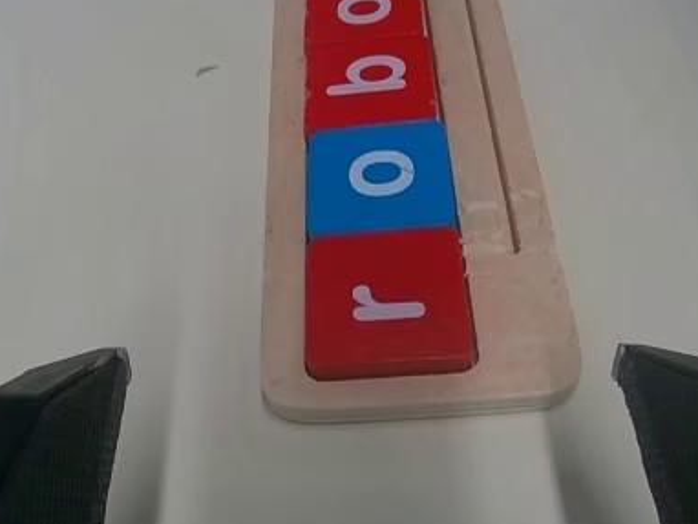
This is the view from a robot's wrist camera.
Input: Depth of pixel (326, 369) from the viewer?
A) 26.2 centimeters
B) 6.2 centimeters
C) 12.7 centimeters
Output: C) 12.7 centimeters
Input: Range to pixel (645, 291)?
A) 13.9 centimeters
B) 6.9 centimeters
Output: A) 13.9 centimeters
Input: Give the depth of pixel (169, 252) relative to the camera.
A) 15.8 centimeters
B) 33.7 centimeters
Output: A) 15.8 centimeters
